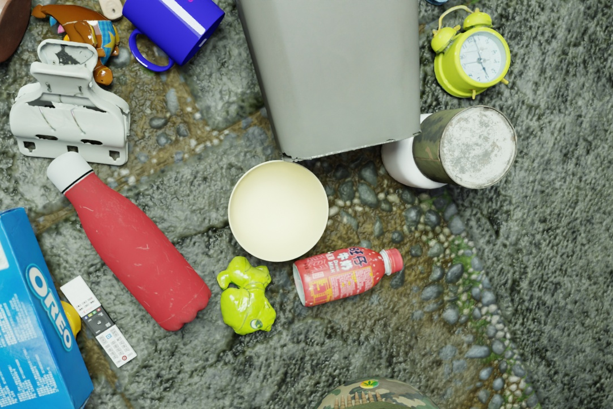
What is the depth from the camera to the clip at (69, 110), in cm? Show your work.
Opposite edges: (55, 39), (55, 158)
Actual size parallel to the image plane ≈ 13.2 cm
Apparent size = 158 - 39 = 119 px
Focal length ≈ 520 px
Depth = focal length * actual size / apparent size = 520 * 13.2 / 119 = 57.7 cm
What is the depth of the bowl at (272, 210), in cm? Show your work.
Opposite edges: (227, 210), (329, 210)
Actual size parallel to the image plane ≈ 12.4 cm
Apparent size = 329 - 227 = 102 px
Depth = focal length * actual size / apparent size = 520 * 12.4 / 102 = 63.2 cm
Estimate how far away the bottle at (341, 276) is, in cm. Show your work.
Opposite edges: (295, 286), (402, 258)
Actual size parallel to the image plane ≈ 14.3 cm
Apparent size = sqrt((402 - 295)^2 + (286 - 258)^2) = 111 px
Depth = focal length * actual size / apparent size = 520 * 14.3 / 111 = 67.0 cm
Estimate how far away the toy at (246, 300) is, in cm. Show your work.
Opposite edges: (243, 256), (243, 335)
Actual size parallel to the image plane ≈ 10.0 cm
Apparent size = 335 - 256 = 79 px
Depth = focal length * actual size / apparent size = 520 * 10.0 / 79 = 65.8 cm
